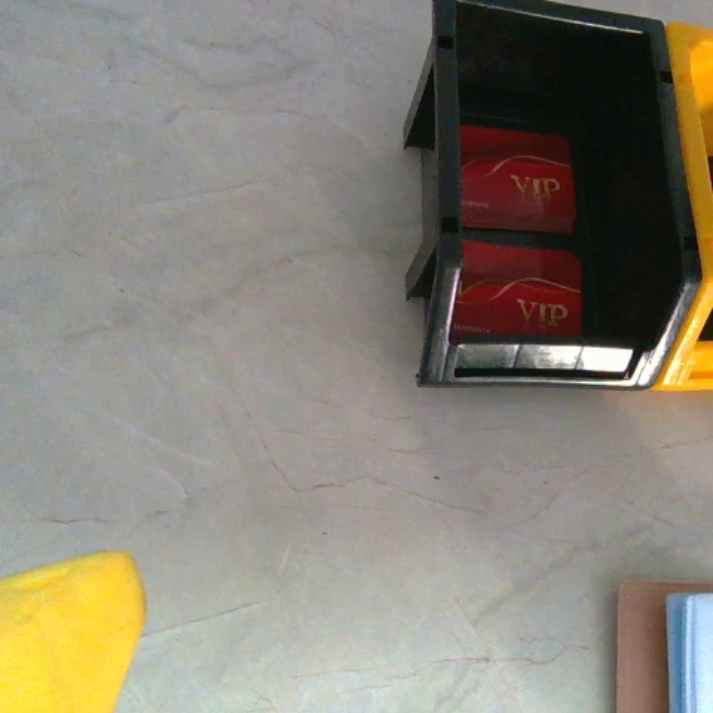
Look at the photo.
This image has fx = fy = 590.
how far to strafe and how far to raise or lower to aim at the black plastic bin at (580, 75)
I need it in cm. right 8.2 cm, up 7.3 cm
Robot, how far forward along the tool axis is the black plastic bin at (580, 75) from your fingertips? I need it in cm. 28.0 cm
